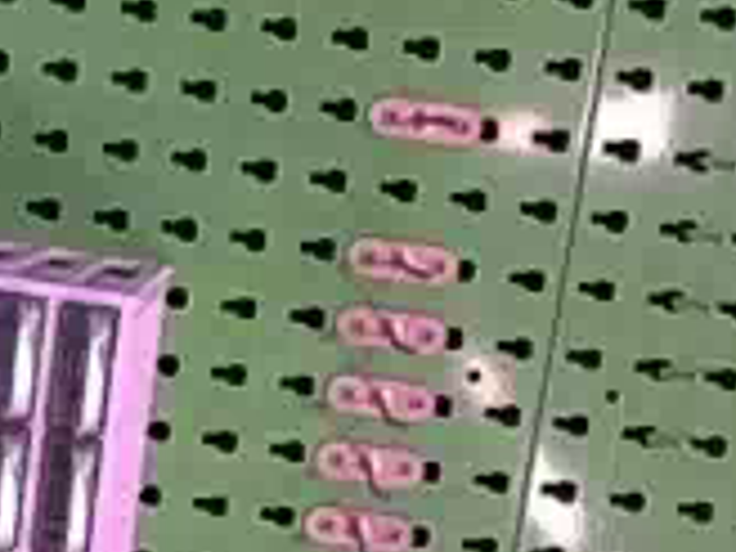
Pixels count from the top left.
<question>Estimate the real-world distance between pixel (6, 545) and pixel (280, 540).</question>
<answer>approx. 22.8cm</answer>
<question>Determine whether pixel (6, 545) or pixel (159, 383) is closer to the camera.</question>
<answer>pixel (6, 545)</answer>
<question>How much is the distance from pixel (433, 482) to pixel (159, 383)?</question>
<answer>approx. 21.1cm</answer>
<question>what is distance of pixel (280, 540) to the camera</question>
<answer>approx. 71.6cm</answer>
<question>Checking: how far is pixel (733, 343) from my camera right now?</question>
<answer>approx. 72.3cm</answer>
